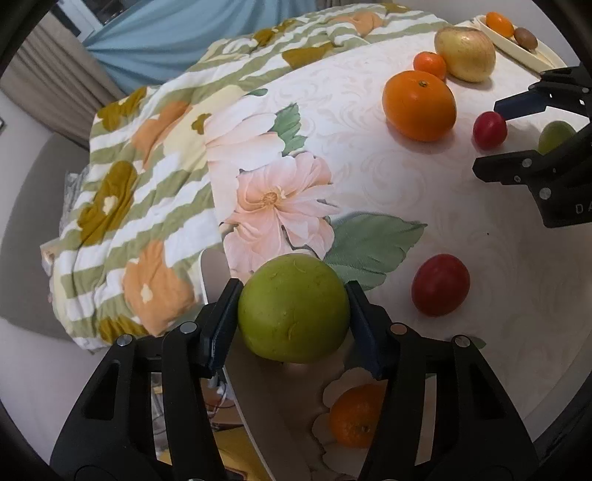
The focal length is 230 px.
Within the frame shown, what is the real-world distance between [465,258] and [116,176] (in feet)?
2.895

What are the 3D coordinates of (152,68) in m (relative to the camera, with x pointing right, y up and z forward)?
(-0.861, 0.956, 0.927)

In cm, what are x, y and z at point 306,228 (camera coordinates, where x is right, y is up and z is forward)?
(0.8, -0.1, 15.1)

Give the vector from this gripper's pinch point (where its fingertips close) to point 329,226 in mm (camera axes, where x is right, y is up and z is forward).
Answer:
(22, 35, 16)

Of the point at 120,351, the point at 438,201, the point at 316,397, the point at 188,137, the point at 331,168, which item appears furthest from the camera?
the point at 188,137

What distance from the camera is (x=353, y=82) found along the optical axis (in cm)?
19.7

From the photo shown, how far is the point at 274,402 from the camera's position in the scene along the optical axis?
10.7 centimetres

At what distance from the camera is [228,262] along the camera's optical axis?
14.9cm

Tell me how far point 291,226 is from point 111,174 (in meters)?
0.790

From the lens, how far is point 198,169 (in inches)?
20.70

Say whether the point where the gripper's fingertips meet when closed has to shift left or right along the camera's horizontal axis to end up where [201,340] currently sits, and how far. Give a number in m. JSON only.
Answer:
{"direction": "left", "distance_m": 0.032}

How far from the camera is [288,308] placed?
3.21 inches

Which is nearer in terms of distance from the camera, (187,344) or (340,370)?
(187,344)

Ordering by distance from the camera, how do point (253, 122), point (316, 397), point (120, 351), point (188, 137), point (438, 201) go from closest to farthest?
point (120, 351), point (316, 397), point (438, 201), point (253, 122), point (188, 137)

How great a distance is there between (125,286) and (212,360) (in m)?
0.589

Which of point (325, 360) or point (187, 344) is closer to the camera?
point (187, 344)

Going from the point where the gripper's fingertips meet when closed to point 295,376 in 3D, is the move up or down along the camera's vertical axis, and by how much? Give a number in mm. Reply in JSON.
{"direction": "down", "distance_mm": 54}

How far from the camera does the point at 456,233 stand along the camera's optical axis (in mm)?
116

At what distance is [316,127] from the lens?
0.185 metres

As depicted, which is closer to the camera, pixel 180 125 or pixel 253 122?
pixel 253 122

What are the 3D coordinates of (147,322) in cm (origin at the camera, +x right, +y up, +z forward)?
(-35.8, -23.3, 43.3)

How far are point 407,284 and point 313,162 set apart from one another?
4.35 inches

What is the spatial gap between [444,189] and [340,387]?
5.56 inches

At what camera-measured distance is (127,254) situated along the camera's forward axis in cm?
49.5

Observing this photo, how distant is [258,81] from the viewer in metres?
0.551

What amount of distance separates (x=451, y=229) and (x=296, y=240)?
10.2cm

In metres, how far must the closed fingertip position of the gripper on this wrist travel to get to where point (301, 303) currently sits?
0.048
